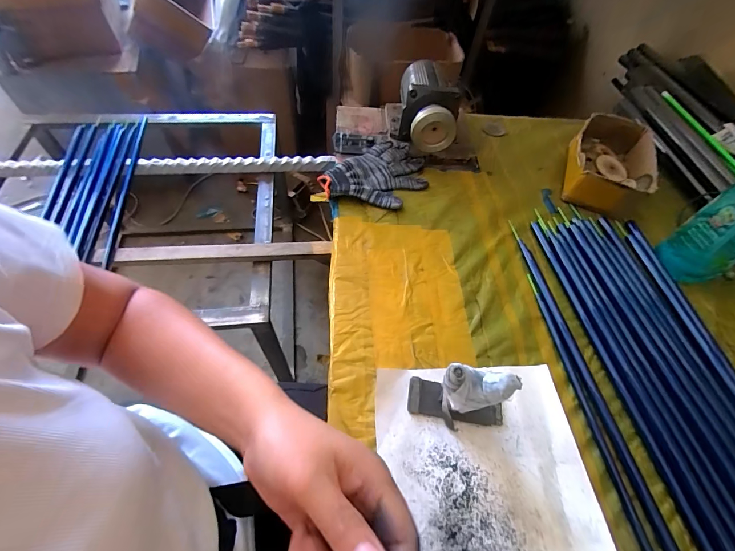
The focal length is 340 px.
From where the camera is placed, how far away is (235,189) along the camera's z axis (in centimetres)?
143.1

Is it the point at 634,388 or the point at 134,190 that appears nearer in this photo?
the point at 634,388

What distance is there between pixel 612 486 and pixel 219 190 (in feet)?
4.95

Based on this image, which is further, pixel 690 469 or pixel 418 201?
pixel 418 201

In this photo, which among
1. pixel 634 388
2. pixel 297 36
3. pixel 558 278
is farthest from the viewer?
pixel 297 36

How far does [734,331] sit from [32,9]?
1.77m

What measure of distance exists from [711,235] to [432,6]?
992 millimetres

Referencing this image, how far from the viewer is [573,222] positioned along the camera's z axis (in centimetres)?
55.2

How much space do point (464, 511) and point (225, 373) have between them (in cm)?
27.6

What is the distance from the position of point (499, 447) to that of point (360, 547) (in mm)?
267

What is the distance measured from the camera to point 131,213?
1375mm

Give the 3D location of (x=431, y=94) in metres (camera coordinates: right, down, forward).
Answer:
(0.104, -0.296, 0.564)

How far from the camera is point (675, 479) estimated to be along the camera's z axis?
0.37m

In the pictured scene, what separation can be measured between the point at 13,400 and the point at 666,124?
3.250ft

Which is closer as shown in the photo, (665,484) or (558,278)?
(665,484)

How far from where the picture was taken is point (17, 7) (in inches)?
38.20

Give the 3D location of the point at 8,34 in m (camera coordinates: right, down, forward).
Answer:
(-1.047, -0.702, 1.002)

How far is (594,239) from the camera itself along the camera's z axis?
1.773 ft

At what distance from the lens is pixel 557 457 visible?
14.82 inches

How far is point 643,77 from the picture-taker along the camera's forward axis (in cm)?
78.3

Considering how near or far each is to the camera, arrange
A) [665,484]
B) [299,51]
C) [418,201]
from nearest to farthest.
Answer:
[665,484] < [418,201] < [299,51]

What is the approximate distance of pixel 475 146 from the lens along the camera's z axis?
648 millimetres

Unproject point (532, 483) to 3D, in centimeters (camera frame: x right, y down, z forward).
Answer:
(17.4, 22.0, 36.2)
